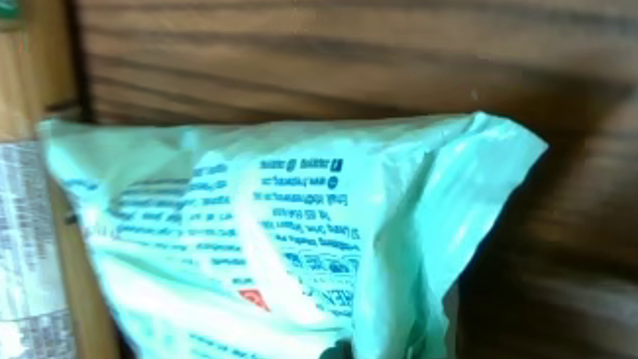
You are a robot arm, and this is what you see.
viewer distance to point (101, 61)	16.8 cm.
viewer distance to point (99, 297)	18.8 cm.
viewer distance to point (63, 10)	16.7 cm.
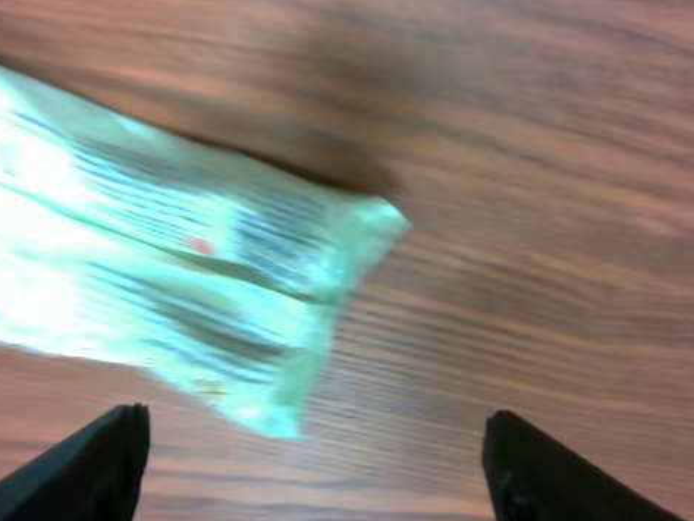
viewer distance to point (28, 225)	11.8 cm.
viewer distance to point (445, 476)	17.1 cm.
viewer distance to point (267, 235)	12.3 cm.
